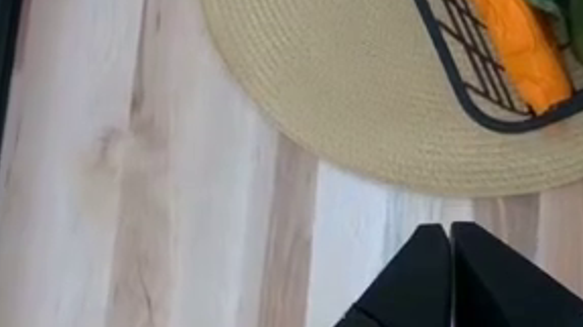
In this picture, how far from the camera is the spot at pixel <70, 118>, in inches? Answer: 18.2in
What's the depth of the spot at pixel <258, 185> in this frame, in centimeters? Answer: 41.4cm
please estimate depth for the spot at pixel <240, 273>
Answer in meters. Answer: 0.412m
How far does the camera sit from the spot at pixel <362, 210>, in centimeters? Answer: 39.1cm
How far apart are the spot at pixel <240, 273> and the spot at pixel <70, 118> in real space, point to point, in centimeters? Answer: 16.0cm
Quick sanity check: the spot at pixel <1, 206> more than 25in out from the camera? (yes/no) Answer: No
